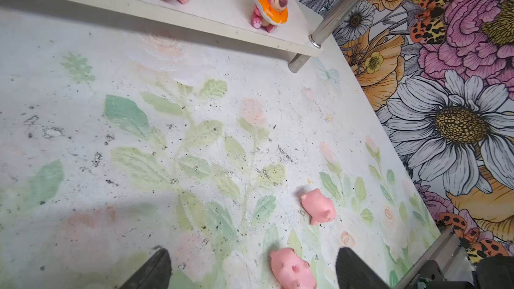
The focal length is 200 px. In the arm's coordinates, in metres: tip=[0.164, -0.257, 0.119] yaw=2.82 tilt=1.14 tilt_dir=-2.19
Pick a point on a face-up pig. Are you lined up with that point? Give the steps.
Face-up pig: pixel (291, 271)
Going straight down, the gripper lands at: (183, 276)
Error right in the image: about 0.096 m
Error up in the image: about 0.005 m
Image right, in the arm's axes = (cos(yaw), sin(yaw)) = (cos(2.82), sin(2.82)) = (-0.949, 0.316)
Image up, in the arm's axes = (-sin(yaw), cos(yaw)) = (-0.316, -0.949)
Move = error right * image right + error up * image up = 0.096 * (-0.949, 0.316) + 0.005 * (-0.316, -0.949) = (-0.093, 0.026) m
Goal = tip + move = (0.164, -0.257) + (-0.093, 0.026) = (0.071, -0.231) m
Length of the move = sqrt((-0.093)^2 + 0.026^2) = 0.097 m
Lined up (within 0.02 m)? 0.097 >= 0.02, so no
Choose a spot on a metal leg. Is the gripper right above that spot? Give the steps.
Metal leg: pixel (340, 11)
Going straight down, the gripper lands at: (183, 276)
Error right in the image: about 0.151 m
Error up in the image: about 0.345 m
Image right, in the arm's axes = (cos(yaw), sin(yaw)) = (cos(2.82), sin(2.82)) = (-0.949, 0.316)
Image up, in the arm's axes = (-sin(yaw), cos(yaw)) = (-0.316, -0.949)
Move = error right * image right + error up * image up = 0.151 * (-0.949, 0.316) + 0.345 * (-0.316, -0.949) = (-0.252, -0.280) m
Goal = tip + move = (0.164, -0.257) + (-0.252, -0.280) = (-0.088, -0.537) m
Length of the move = sqrt((-0.252)^2 + (-0.280)^2) = 0.377 m
Lined up (within 0.02 m)? 0.377 >= 0.02, so no
